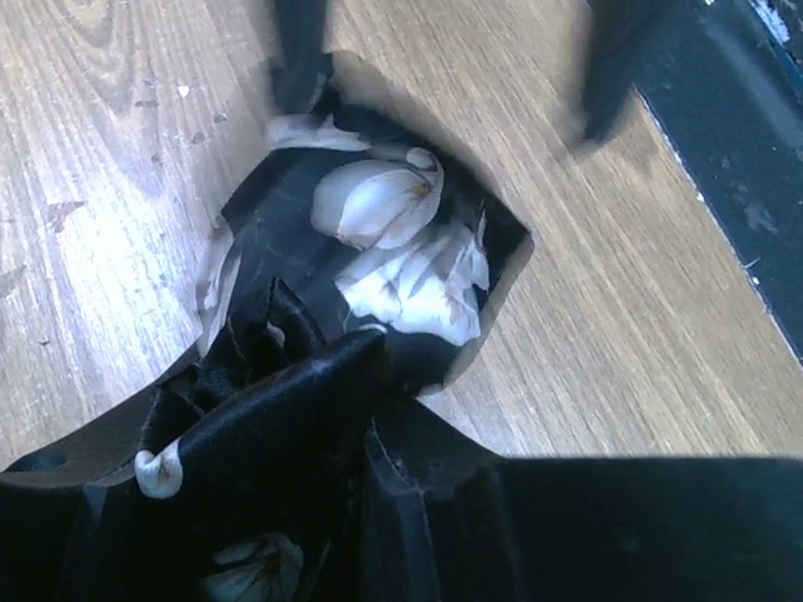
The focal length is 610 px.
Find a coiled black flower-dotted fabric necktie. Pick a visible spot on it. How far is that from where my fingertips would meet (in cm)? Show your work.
Where the fingertips would meet: pixel (285, 349), depth: about 14.9 cm
Coiled black flower-dotted fabric necktie: pixel (363, 253), depth: about 10.4 cm
Forward = object depth - fingertip depth = 10.4 - 14.9 = -4.5 cm
Right of the fingertips: about 1.5 cm
Down from the fingertips: about -2.2 cm
Total distance = sqrt(forward^2 + right^2 + down^2) = sqrt((-4.5)^2 + 1.5^2 + (-2.2)^2) = 5.2 cm
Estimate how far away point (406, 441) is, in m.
0.082
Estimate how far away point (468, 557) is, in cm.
4.6
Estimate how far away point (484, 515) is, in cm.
4.1
